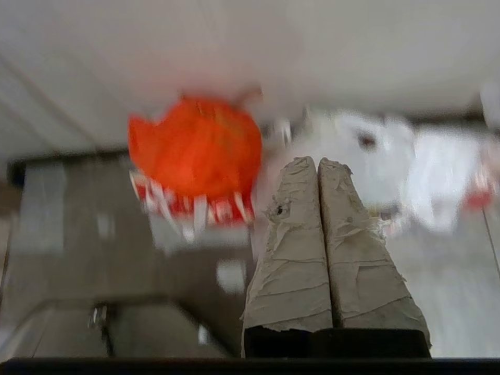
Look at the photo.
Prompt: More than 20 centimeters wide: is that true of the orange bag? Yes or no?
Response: yes

